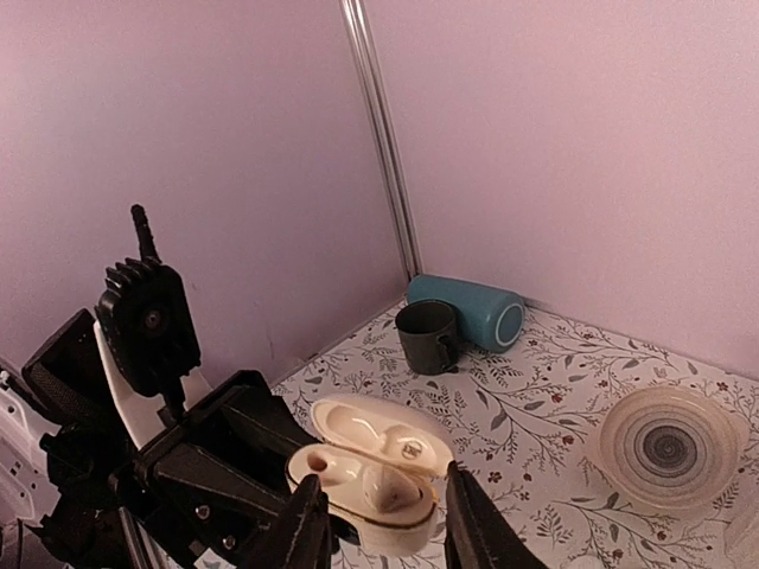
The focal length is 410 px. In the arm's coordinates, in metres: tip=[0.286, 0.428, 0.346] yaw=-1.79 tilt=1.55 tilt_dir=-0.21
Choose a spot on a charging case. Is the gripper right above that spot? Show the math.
Charging case: pixel (375, 435)
Where the gripper would land: (404, 528)
Offset right in the image ≈ -0.006 m
Offset up in the image ≈ 0.031 m
Image right, in the arm's axes = (cos(yaw), sin(yaw)) = (cos(-1.79), sin(-1.79)) = (-0.217, -0.976)
Image up, in the arm's axes = (-sin(yaw), cos(yaw)) = (0.976, -0.217)
Move = offset right × image right + offset up × image up = -0.006 × (-0.217, -0.976) + 0.031 × (0.976, -0.217) = (0.032, -0.001) m
New position = tip + move = (0.286, 0.428) + (0.032, -0.001) = (0.318, 0.427) m
Length of the move = √(0.032² + (-0.001)²) = 0.032 m
Lined up (within 0.02 m)? 0.032 ≥ 0.02, so no
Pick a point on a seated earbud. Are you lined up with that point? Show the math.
Seated earbud: pixel (391, 491)
Where the gripper would land: (404, 528)
Offset right in the image ≈ -0.002 m
Offset up in the image ≈ 0.009 m
Image right, in the arm's axes = (cos(yaw), sin(yaw)) = (cos(-1.79), sin(-1.79)) = (-0.217, -0.976)
Image up, in the arm's axes = (-sin(yaw), cos(yaw)) = (0.976, -0.217)
Move = offset right × image right + offset up × image up = -0.002 × (-0.217, -0.976) + 0.009 × (0.976, -0.217) = (0.009, 0.000) m
New position = tip + move = (0.286, 0.428) + (0.009, 0.000) = (0.295, 0.428) m
Length of the move = √(0.009² + 0.000²) = 0.009 m
Lined up (within 0.02 m)? 0.009 < 0.02, so yes
